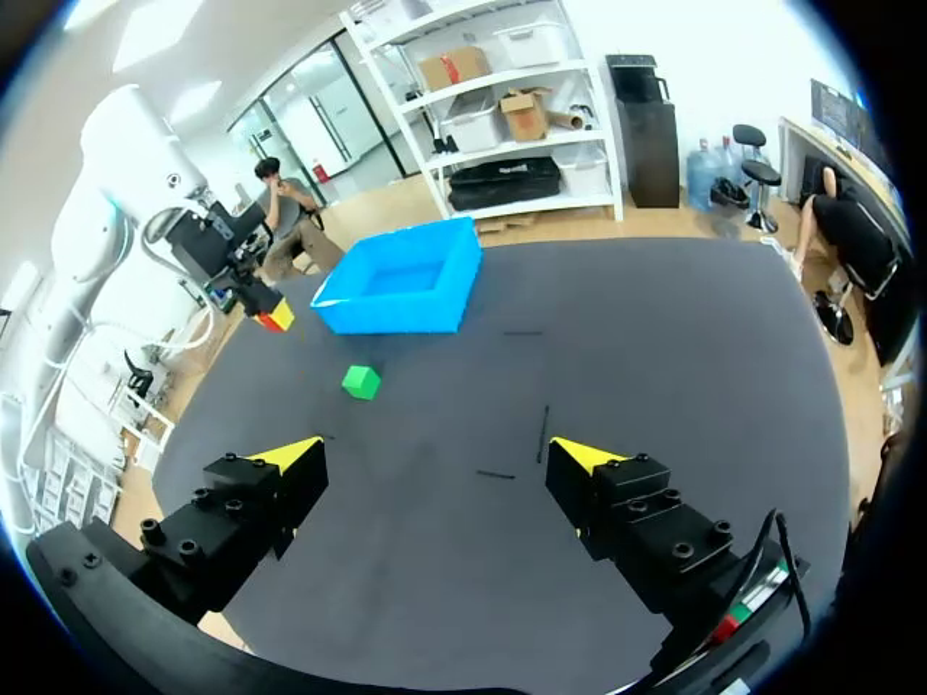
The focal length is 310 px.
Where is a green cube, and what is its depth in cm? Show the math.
Position in the image: (359, 380)
Edges: (345, 373), (379, 390)
Apparent size = sqrt((379 - 345)**2 + (390 - 373)**2) = 38 px
Physical size ~ 4.7 cm
Distance from the camera = focal length * physical size / apparent size = 310 * 4.7 / 38 = 38.3 cm
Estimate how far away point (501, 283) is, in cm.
41.8
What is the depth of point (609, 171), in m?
1.405
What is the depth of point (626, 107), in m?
1.072
